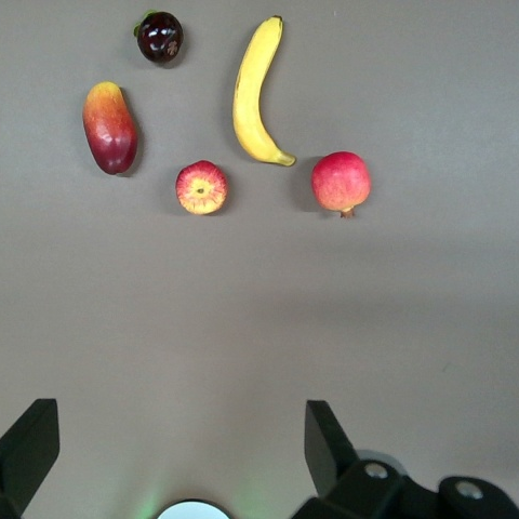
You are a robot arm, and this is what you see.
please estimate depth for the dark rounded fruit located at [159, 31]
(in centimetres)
About 52.9 centimetres.
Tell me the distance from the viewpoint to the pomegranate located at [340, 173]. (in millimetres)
Roughly 532 millimetres.
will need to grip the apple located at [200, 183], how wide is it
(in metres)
0.068 metres or so.
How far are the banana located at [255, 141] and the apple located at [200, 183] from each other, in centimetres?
Somewhere around 9.6 centimetres.
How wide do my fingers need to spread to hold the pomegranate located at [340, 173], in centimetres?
I'd estimate 7.7 centimetres.
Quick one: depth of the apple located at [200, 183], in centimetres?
55.0 centimetres from the camera.
